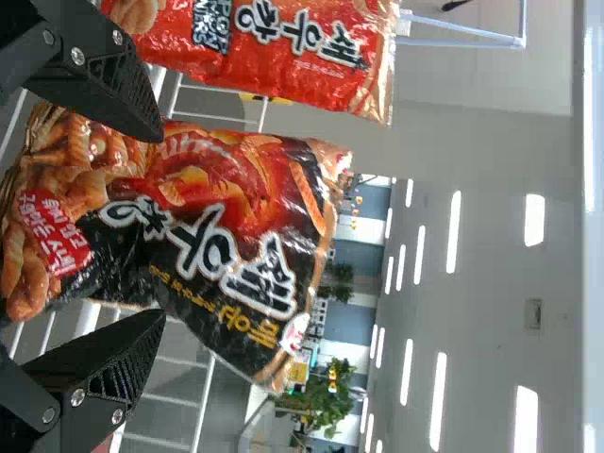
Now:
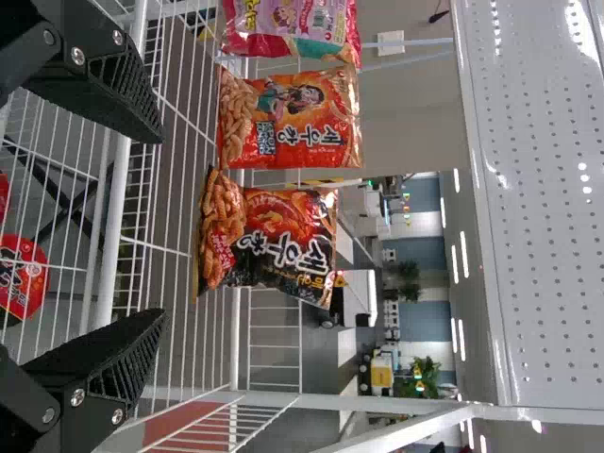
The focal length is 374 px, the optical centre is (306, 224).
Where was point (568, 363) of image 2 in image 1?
out of view
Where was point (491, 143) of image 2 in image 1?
out of view
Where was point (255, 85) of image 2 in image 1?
out of view
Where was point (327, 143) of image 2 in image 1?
[331, 58]
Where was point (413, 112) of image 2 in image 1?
[402, 104]
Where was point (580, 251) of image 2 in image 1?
out of view
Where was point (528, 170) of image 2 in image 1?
out of view
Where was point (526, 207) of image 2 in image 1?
out of view
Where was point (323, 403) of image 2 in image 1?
out of view
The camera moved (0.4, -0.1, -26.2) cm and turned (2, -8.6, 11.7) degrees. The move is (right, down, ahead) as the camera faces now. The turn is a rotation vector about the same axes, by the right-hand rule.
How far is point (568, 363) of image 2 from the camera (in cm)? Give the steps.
Same point in image 1: out of view, so can't triangulate
Depth ≈ 42.8 cm
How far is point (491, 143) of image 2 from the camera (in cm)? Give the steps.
Same point in image 1: out of view, so can't triangulate
Depth ≈ 50.5 cm
